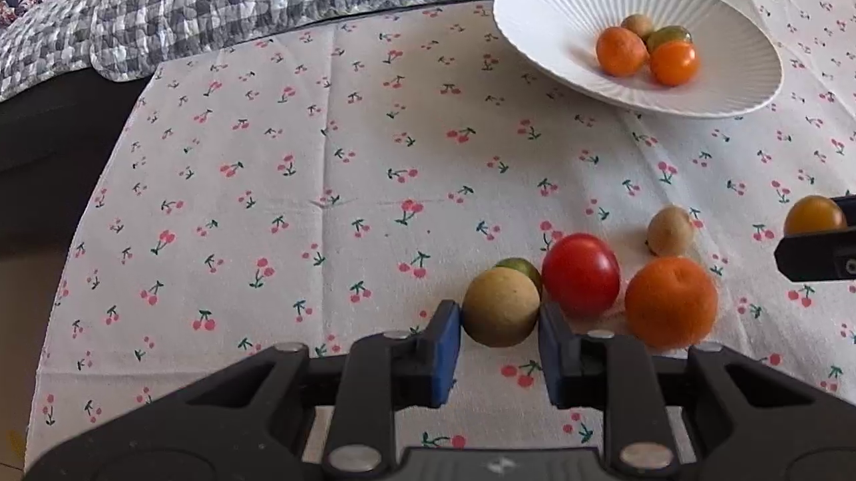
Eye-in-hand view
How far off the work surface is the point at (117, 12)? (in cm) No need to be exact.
5
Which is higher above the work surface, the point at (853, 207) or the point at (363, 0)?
point at (853, 207)
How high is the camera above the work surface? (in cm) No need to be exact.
21
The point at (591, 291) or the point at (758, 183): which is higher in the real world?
point at (591, 291)
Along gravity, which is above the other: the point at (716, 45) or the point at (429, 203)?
point at (716, 45)
